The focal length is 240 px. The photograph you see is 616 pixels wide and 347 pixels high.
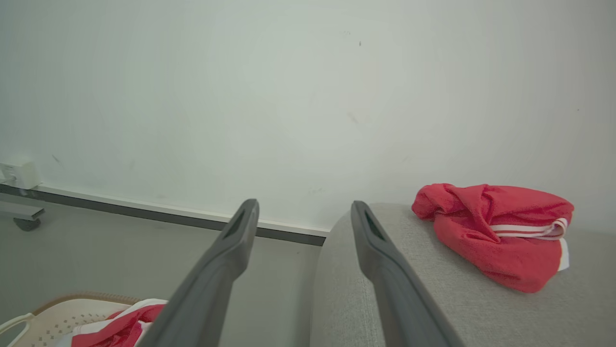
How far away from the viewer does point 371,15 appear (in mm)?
485

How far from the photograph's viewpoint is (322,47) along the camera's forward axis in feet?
1.72

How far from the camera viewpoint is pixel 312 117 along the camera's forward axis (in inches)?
23.70

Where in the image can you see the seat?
(436, 292)

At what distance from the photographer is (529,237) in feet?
0.89

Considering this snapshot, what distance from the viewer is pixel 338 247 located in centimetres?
39.0

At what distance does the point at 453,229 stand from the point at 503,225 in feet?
0.20

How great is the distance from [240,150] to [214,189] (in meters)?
0.17

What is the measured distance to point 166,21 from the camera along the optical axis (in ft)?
1.71

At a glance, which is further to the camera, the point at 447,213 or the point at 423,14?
the point at 423,14

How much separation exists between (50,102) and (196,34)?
512 millimetres

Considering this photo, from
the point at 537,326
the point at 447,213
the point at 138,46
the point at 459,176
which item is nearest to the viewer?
the point at 537,326

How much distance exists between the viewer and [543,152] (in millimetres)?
591

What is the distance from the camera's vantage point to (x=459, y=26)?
479 millimetres

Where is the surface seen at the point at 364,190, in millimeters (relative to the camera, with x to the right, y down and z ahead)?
(172, -4, 696)

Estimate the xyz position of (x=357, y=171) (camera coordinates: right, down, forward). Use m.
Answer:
(0.146, -0.058, 0.667)

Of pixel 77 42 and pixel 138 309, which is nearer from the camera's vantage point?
pixel 138 309

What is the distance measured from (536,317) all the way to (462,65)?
0.52 metres
